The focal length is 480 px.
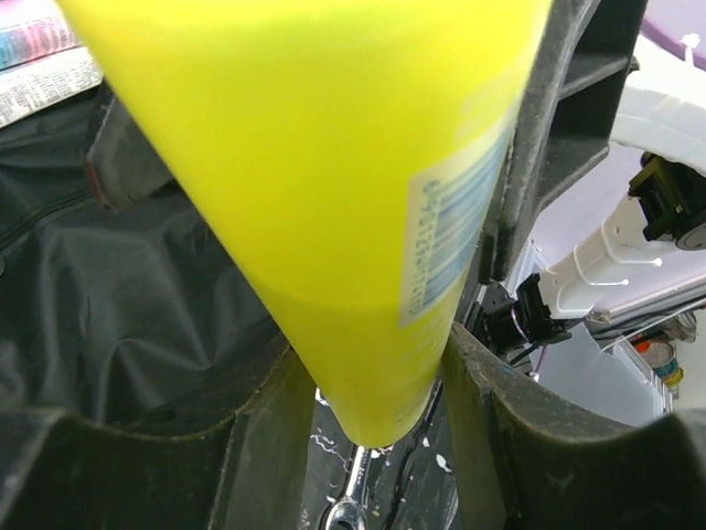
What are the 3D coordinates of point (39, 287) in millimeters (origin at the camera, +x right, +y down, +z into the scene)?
(-232, 17, 367)

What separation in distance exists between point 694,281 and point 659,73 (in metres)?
0.686

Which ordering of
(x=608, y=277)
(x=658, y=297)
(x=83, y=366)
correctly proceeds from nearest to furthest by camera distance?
(x=83, y=366)
(x=608, y=277)
(x=658, y=297)

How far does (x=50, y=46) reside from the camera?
1.381ft

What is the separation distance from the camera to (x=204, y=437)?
6.2 centimetres

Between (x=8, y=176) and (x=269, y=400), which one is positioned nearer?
(x=269, y=400)

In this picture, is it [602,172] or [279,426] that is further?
[602,172]

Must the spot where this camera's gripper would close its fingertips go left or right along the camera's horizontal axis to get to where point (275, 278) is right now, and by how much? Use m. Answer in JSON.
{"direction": "left", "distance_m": 0.020}

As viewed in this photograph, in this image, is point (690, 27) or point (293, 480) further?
point (690, 27)

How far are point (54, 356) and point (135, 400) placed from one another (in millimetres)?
63

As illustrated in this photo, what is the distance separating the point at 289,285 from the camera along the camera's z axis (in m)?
0.073

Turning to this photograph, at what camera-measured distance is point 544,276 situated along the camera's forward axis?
1.978 ft

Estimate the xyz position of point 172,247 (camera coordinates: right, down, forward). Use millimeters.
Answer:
(-162, -15, 443)

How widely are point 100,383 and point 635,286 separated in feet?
2.886

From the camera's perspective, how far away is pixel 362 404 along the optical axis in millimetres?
120

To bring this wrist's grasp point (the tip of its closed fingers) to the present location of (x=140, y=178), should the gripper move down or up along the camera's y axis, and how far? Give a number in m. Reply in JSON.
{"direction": "up", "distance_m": 0.039}

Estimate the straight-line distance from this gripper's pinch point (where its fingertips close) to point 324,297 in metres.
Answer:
0.078

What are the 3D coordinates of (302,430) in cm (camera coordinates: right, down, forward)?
(-1.4, 4.6, 13.3)

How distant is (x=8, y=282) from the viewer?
1.169 ft

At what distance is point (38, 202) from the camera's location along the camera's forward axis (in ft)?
1.285

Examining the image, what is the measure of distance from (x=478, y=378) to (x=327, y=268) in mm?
48

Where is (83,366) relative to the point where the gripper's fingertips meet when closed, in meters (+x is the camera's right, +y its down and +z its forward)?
(-0.205, 0.055, 0.211)

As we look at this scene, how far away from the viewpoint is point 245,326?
44.3 cm

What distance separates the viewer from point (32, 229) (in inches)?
14.98

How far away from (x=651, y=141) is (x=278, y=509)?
0.325 m

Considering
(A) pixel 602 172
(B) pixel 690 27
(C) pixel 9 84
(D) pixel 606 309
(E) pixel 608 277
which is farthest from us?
(D) pixel 606 309
